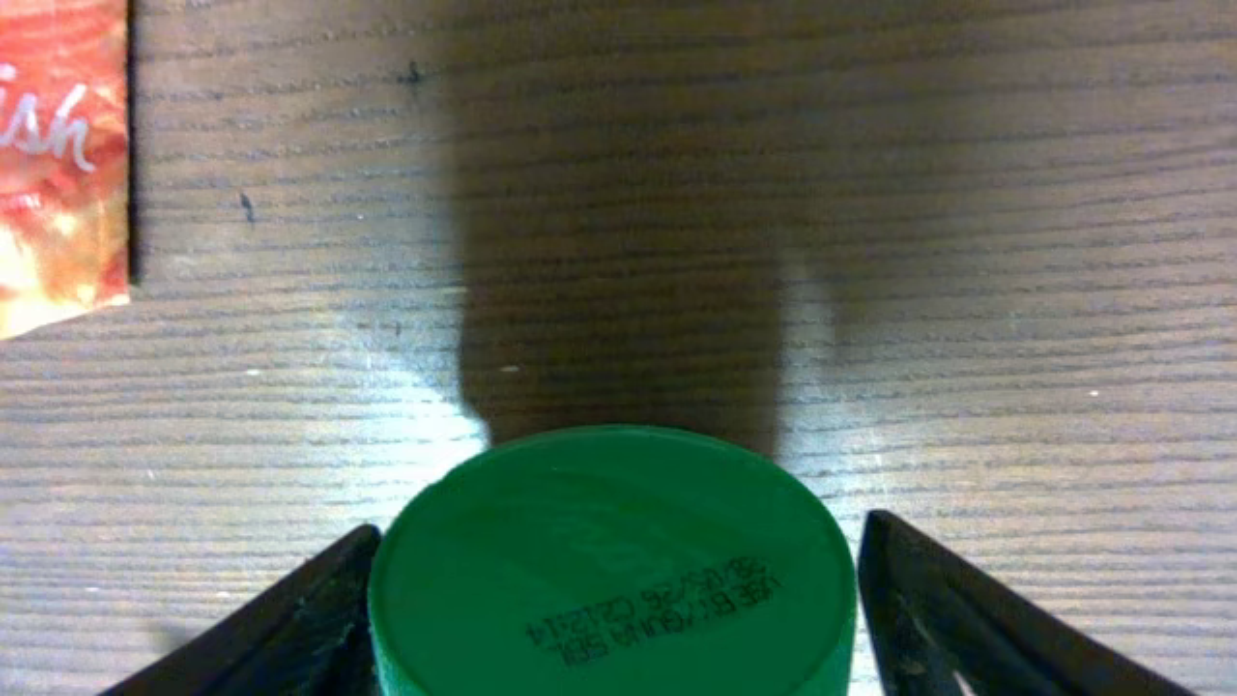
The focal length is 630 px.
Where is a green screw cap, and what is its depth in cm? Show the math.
Location: (615, 563)
Endpoints: (375, 560), (851, 560)
Span in pixels = 851 − 375 = 476 px
True span ≈ 6.3 cm
Depth = focal length × true span ÷ span in pixels = 630 × 6.3 ÷ 476 = 8.3 cm
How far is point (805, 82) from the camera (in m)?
0.10
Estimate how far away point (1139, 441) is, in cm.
11.6
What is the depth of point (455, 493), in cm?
9.3
